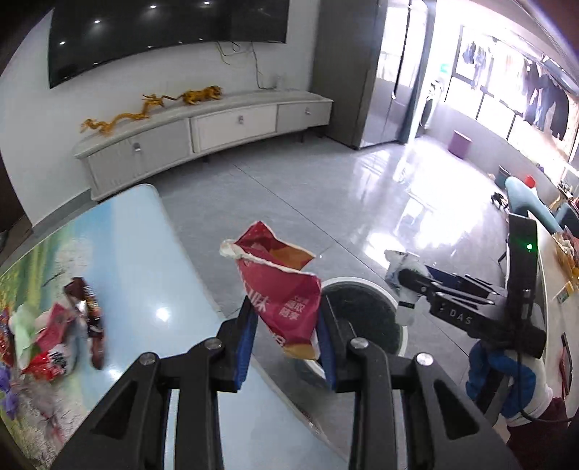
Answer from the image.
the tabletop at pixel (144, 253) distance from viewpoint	243 mm
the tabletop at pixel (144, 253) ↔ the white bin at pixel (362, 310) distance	479 mm
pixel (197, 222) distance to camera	944 mm
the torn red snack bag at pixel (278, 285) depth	101 mm
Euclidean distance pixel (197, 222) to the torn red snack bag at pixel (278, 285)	940 mm
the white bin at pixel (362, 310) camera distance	509 mm
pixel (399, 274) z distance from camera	201 mm
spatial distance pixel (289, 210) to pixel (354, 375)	1018 mm
